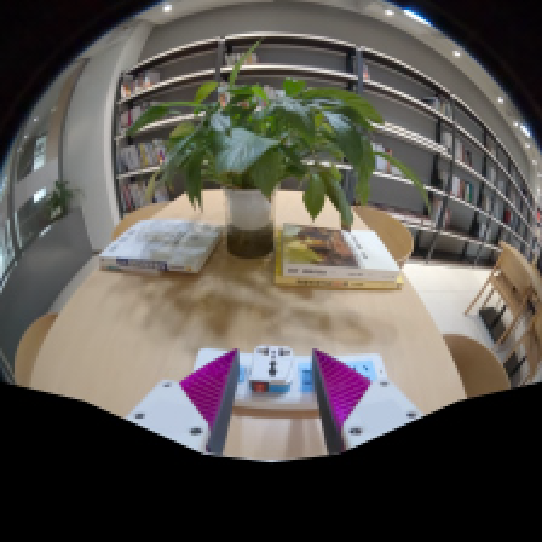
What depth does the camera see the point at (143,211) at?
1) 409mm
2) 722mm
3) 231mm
2)
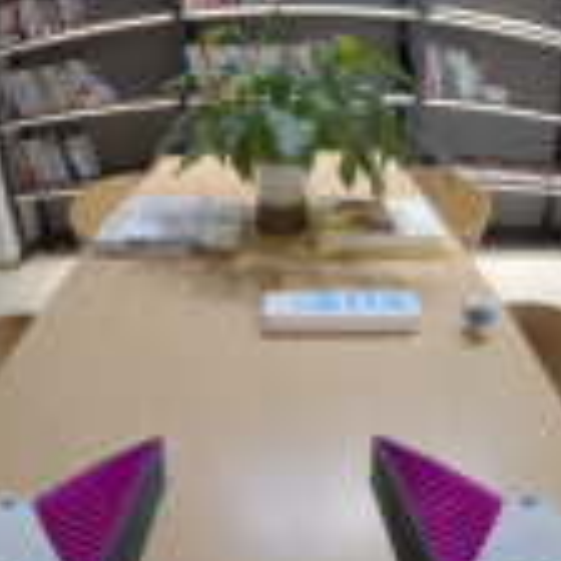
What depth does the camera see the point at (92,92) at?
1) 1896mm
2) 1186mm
1)
